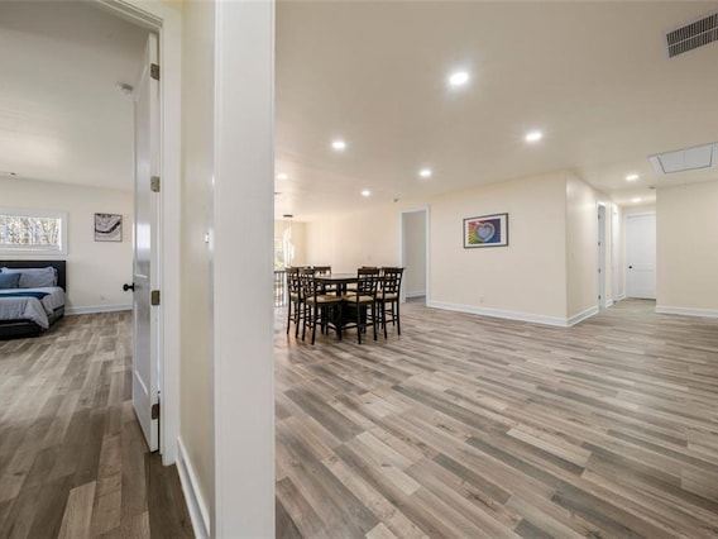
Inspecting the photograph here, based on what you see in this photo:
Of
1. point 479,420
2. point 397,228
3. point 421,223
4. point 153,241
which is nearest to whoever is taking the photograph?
point 153,241

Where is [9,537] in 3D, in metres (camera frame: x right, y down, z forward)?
(-1.34, 1.02, 1.19)

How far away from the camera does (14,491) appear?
4.68 ft

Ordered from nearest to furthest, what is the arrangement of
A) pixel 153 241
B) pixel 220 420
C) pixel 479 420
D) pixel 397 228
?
pixel 220 420
pixel 153 241
pixel 479 420
pixel 397 228

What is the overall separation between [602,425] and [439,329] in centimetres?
269

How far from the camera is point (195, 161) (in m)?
1.31

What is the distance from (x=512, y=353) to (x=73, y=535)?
3.58 metres

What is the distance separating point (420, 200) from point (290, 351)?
15.5ft

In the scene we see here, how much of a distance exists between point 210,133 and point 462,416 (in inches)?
84.3

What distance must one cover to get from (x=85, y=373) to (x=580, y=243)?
6934 mm

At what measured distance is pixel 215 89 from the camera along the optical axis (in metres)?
0.95

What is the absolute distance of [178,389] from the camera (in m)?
1.63

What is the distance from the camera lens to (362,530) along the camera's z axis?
3.94 ft

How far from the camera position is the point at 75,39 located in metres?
2.06

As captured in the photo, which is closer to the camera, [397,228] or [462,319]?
[462,319]

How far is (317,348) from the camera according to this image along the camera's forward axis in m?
3.68

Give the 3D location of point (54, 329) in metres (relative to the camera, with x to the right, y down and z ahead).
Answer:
(-4.62, 0.91, 4.70)

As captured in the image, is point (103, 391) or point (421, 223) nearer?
point (103, 391)

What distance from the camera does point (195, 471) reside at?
1.31 meters

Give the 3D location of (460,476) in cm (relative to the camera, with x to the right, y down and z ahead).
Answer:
(51, 102, 150)

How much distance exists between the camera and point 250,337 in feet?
3.23

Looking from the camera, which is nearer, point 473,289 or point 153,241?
point 153,241

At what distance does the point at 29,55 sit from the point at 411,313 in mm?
5701
